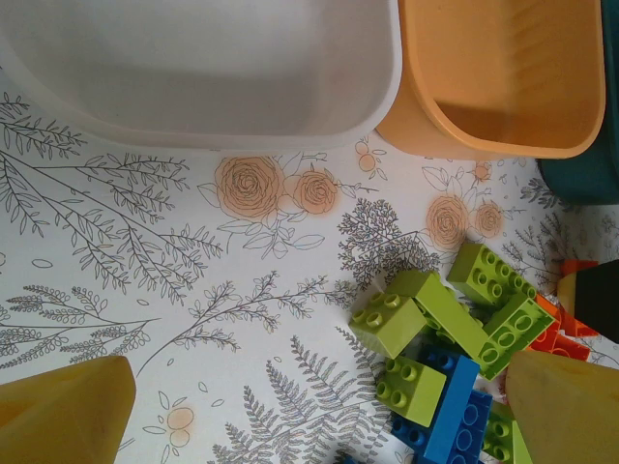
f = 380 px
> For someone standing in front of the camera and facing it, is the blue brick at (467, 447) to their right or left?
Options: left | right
left
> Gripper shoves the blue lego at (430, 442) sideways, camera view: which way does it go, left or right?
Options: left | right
right
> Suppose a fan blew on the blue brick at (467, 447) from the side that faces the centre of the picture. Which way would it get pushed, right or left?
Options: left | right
right
